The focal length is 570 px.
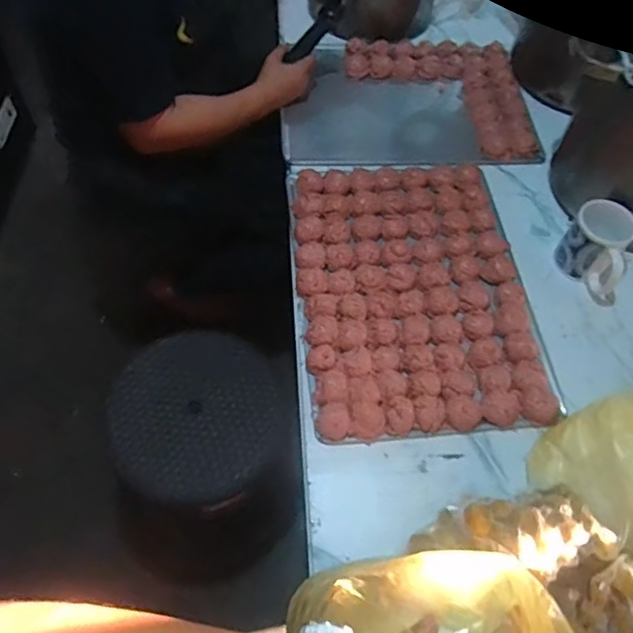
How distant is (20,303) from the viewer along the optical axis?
1423mm

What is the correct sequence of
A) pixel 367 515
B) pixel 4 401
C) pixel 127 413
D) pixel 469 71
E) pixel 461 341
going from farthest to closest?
pixel 4 401 → pixel 469 71 → pixel 127 413 → pixel 461 341 → pixel 367 515

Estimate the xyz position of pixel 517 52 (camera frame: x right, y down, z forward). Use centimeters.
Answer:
(37.7, -49.6, 107.4)

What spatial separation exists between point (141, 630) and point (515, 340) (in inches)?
24.28

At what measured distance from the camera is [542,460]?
672mm

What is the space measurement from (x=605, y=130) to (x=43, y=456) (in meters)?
1.351

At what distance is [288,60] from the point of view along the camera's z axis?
96.9cm

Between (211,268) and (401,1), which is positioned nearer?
(401,1)

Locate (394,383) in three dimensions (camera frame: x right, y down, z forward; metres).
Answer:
(0.100, 0.085, 0.731)

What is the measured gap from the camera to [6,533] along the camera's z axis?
4.308 feet

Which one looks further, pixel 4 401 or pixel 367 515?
pixel 4 401

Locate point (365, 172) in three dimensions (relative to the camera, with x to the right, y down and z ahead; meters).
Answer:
(0.081, -0.237, 0.943)

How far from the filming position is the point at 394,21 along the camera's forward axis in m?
1.110

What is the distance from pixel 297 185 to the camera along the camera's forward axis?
90.5 centimetres

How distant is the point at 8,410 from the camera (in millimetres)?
1379

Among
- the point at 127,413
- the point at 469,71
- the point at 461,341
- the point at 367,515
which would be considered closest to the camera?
the point at 367,515

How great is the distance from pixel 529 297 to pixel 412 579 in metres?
0.507

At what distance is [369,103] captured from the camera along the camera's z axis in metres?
1.038

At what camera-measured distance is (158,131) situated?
0.876 metres

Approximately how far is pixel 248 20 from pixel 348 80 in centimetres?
48.4

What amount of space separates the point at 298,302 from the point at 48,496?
0.935 meters

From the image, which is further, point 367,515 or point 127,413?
point 127,413

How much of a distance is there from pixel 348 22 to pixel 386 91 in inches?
6.44
